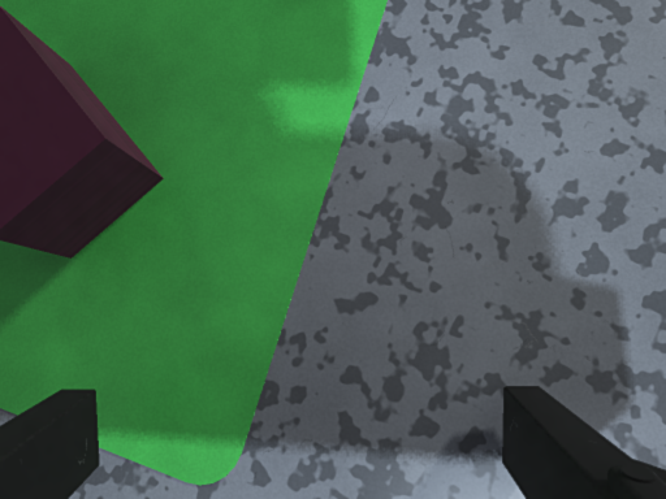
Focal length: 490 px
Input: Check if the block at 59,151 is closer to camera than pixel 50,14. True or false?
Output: True
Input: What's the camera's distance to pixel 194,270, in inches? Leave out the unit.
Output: 5.8
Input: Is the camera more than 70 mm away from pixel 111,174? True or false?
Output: True
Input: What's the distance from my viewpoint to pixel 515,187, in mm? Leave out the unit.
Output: 140
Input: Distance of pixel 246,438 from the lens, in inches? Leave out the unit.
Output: 5.4
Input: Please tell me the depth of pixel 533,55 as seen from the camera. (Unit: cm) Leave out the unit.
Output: 14.7
